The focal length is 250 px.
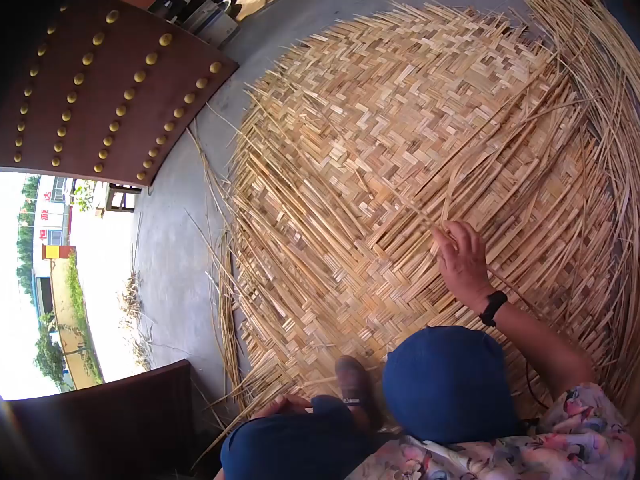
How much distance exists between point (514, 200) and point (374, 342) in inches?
19.72

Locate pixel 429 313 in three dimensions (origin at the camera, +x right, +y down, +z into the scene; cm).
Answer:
(26.0, 17.4, 52.6)

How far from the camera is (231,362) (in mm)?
875

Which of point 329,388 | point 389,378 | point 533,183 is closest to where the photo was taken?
point 389,378

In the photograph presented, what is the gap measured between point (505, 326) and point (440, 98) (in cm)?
58.0

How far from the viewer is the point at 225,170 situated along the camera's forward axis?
0.91 meters

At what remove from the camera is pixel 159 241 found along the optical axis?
4.064ft

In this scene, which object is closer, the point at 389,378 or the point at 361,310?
the point at 389,378

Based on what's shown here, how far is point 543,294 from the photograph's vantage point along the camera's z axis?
0.38 m

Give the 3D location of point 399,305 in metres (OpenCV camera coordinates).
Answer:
(0.193, 0.159, 0.563)

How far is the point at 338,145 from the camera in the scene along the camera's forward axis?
2.207 feet

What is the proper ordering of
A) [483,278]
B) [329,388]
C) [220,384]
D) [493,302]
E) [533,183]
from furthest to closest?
1. [220,384]
2. [329,388]
3. [533,183]
4. [483,278]
5. [493,302]

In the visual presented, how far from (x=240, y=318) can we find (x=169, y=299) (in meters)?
0.67

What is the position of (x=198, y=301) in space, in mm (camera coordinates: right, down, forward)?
(-555, 267, 993)

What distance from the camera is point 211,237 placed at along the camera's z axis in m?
0.92

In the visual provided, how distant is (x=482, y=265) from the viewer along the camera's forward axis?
14.75 inches

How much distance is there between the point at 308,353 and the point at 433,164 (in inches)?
24.75

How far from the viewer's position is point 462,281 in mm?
376

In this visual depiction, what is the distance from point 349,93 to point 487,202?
51.5cm

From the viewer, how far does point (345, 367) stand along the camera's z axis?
560 mm

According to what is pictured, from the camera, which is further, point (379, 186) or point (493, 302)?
point (379, 186)

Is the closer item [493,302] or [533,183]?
[493,302]

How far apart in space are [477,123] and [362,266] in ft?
1.59
